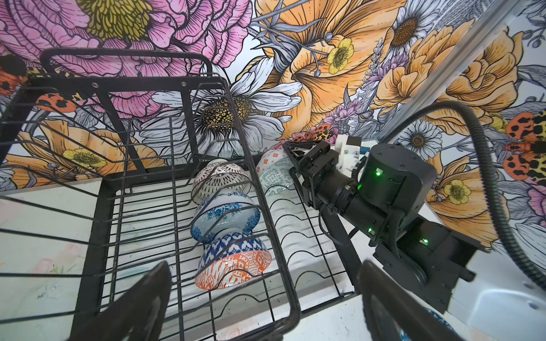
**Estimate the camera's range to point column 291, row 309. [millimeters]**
Approximately 126 mm

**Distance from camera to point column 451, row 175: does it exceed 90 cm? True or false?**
False

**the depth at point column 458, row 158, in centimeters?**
Approximately 51.9 cm

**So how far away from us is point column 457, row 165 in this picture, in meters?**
Approximately 0.523 m

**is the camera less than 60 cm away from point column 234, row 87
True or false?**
True

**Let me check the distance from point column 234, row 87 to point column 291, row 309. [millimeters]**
Approximately 336 mm

